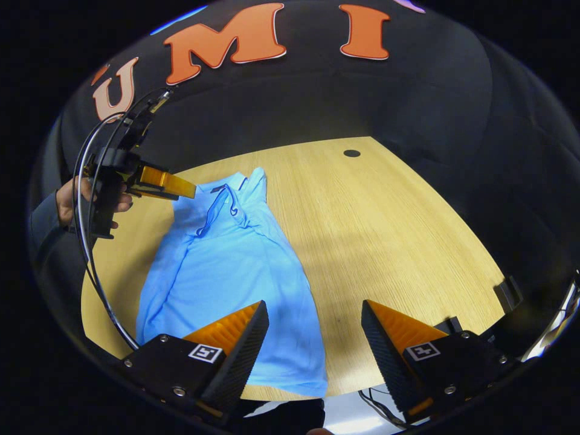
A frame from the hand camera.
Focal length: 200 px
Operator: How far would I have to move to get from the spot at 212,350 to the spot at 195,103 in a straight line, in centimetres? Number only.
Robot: 62.8
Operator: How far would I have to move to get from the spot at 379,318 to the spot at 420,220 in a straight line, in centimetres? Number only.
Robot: 30.0
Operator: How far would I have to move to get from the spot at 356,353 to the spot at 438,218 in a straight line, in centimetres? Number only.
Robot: 32.5
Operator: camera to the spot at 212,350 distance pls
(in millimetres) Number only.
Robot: 66
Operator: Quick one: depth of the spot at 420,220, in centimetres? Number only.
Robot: 31.6
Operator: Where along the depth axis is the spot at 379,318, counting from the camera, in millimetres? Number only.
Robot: 101
